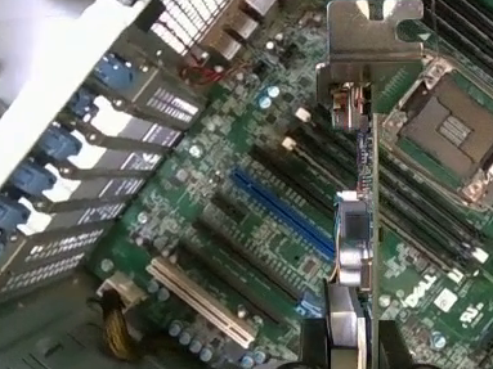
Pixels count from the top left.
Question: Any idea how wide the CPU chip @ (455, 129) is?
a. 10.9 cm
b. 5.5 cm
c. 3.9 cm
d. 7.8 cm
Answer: b

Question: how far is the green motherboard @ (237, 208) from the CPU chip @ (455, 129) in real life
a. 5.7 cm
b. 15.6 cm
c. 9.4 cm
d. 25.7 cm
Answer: b

